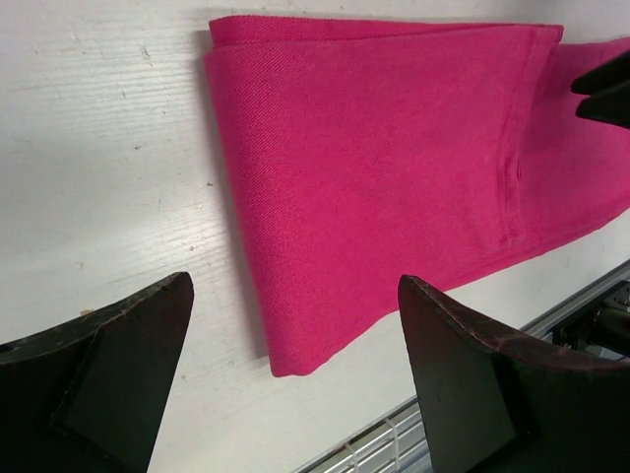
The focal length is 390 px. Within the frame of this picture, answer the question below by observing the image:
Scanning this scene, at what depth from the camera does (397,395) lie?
1.287 ft

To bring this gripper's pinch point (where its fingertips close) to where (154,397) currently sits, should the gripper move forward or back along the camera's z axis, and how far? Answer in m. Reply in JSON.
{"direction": "back", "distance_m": 0.034}

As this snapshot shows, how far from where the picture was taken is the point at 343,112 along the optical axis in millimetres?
261

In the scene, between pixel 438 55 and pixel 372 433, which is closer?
pixel 438 55

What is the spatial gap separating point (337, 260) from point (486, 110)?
197 mm

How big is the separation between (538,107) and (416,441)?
1.244ft

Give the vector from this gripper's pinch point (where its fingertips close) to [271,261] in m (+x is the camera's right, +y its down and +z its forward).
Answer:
(-0.018, -0.003, 0.104)

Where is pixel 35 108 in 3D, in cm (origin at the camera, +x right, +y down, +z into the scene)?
(-13.7, -6.6, 19.3)

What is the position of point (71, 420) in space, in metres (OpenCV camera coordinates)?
(-0.047, 0.036, 0.077)

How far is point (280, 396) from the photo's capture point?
0.315m

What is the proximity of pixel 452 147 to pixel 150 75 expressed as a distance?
0.239 meters

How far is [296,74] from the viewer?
0.234 metres

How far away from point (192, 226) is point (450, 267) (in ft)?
0.796

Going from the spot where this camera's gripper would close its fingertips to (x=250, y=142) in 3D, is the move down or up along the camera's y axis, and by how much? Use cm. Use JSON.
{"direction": "up", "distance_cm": 7.5}

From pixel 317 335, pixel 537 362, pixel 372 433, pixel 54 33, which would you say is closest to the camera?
pixel 537 362

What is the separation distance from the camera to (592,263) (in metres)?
0.548

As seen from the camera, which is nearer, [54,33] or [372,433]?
[54,33]

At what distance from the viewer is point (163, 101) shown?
0.222 m

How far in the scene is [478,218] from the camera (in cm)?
36.8

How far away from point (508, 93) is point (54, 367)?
0.396 metres

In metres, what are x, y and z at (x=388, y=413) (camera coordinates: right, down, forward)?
(0.082, 0.176, 0.392)

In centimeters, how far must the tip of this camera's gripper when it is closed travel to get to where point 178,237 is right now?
12.3

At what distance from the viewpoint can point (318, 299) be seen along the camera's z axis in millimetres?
278

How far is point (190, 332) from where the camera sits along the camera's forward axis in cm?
26.3

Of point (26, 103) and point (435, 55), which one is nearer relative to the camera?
point (26, 103)

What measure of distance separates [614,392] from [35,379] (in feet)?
0.287

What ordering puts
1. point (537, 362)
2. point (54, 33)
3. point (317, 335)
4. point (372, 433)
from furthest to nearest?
point (372, 433)
point (317, 335)
point (54, 33)
point (537, 362)
